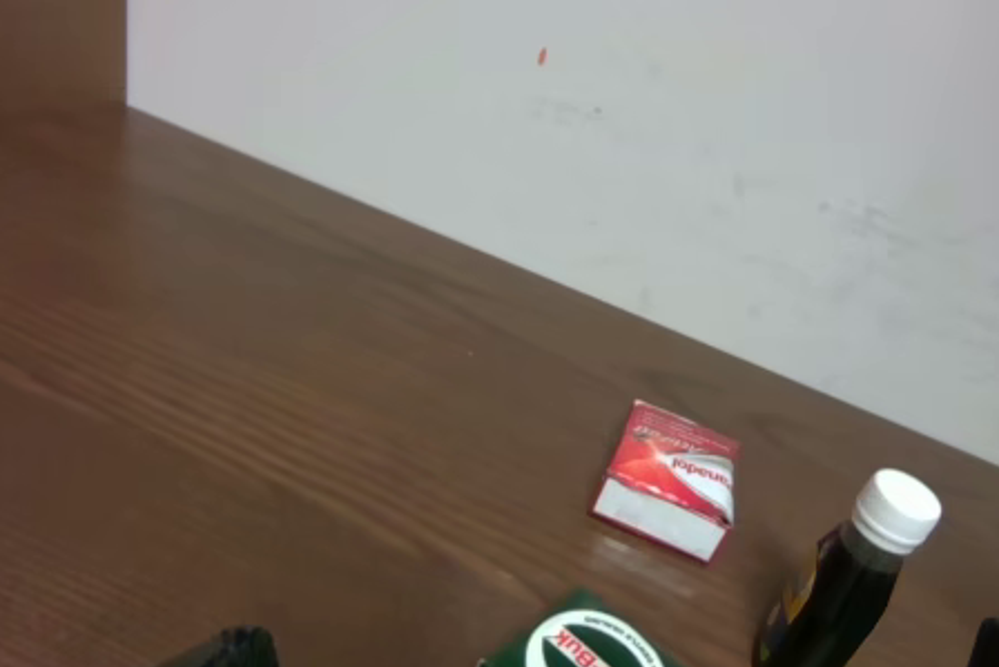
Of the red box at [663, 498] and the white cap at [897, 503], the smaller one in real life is the white cap.
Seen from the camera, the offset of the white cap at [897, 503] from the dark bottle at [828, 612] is 2.0 centimeters right, 4.8 centimeters up and 2.0 centimeters back.
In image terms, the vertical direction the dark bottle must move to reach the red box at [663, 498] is up.
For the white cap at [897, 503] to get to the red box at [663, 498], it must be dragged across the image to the left.
